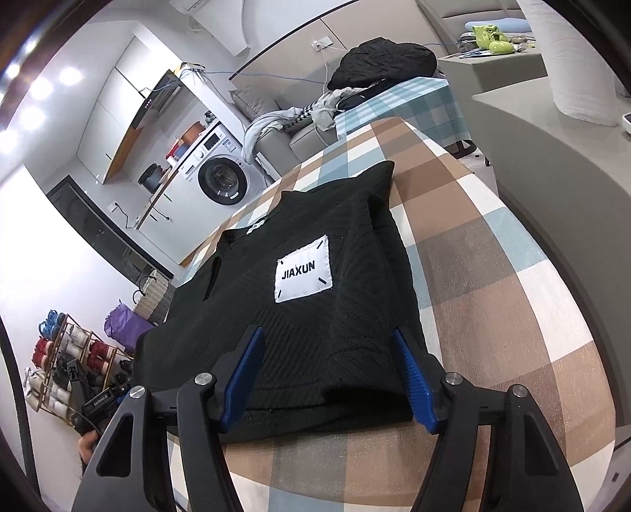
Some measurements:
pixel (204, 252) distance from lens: 58.7 centimeters
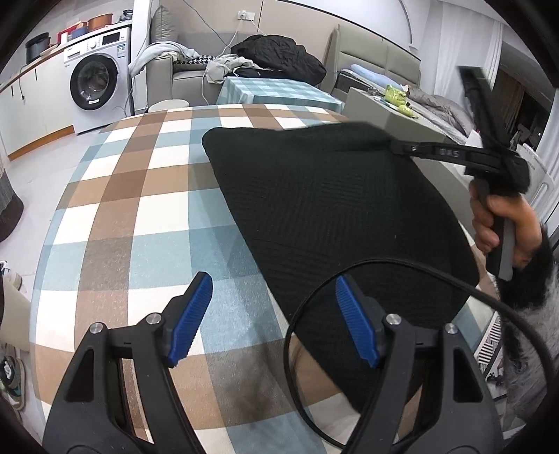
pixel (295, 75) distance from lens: 162.7 centimeters
